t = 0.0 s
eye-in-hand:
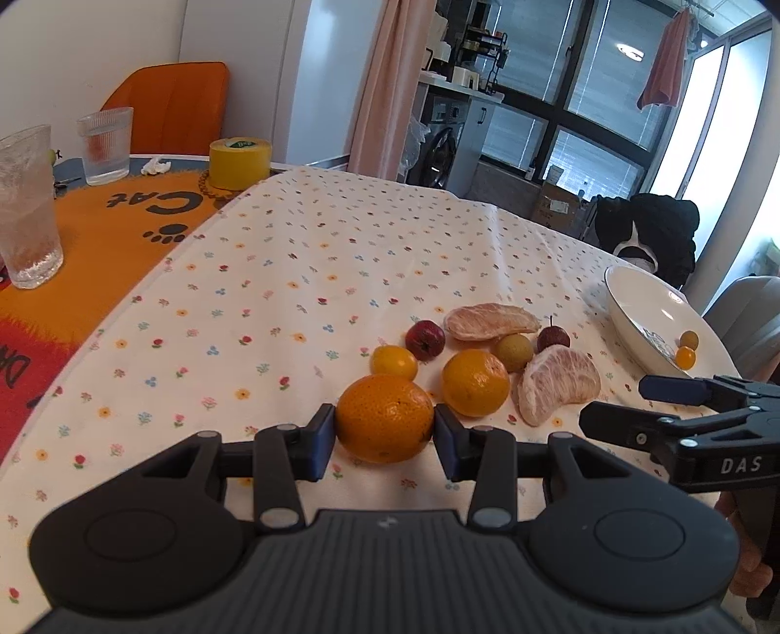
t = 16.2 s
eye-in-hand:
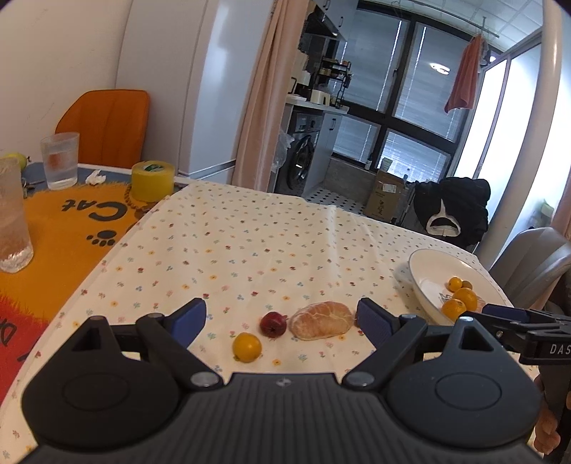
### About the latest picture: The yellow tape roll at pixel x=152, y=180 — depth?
approx. 39.6 centimetres

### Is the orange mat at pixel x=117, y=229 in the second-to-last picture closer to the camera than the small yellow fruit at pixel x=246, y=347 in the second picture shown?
no

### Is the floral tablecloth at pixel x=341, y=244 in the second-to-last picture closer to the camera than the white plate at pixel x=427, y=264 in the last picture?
yes

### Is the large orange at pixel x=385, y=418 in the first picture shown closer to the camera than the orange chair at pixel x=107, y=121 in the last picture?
yes

